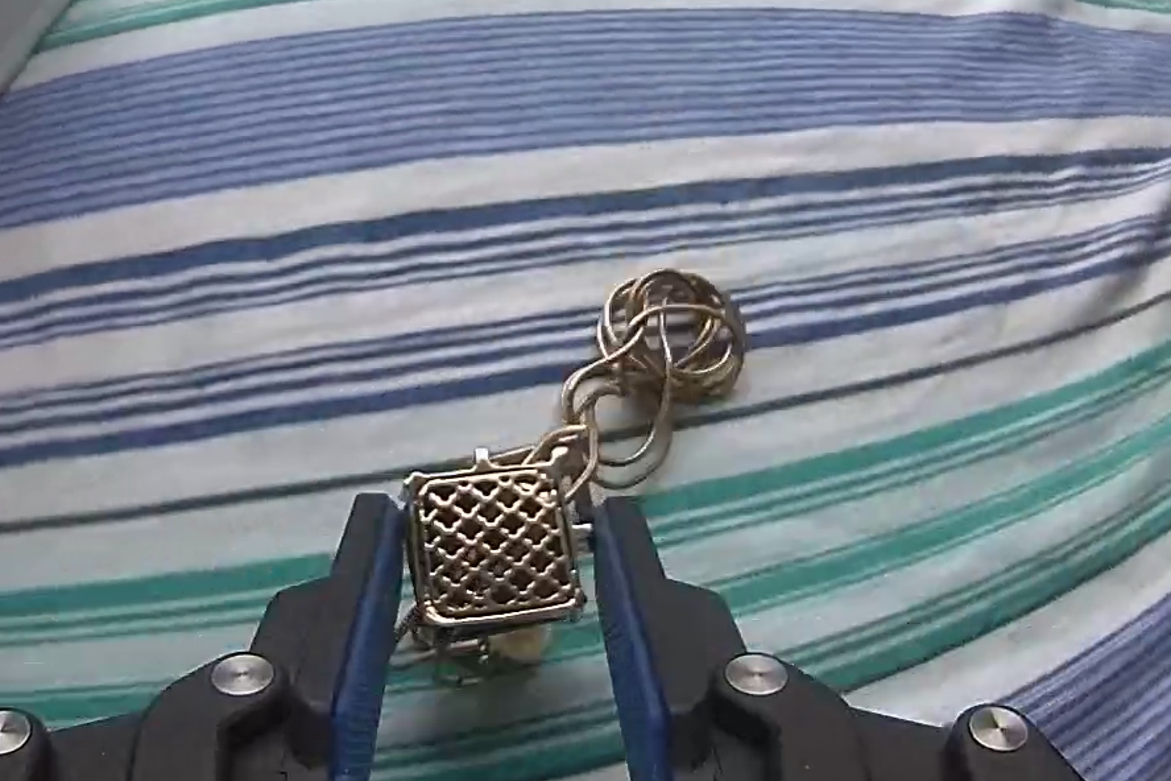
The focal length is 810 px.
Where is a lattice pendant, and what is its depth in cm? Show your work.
Pixel: (495, 544)
Opposite edges: (480, 450), (500, 631)
Size in pixels = √((500 − 480)² + (631 − 450)²) = 182 px
Physical size ≈ 2.9 cm
Distance = focal length × physical size / size in pixels = 810 × 2.9 / 182 = 12.9 cm
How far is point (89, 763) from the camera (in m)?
0.067
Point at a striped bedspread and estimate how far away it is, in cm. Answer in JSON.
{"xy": [1059, 205], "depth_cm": 19.9}
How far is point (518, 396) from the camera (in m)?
0.159
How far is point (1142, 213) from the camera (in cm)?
20.1
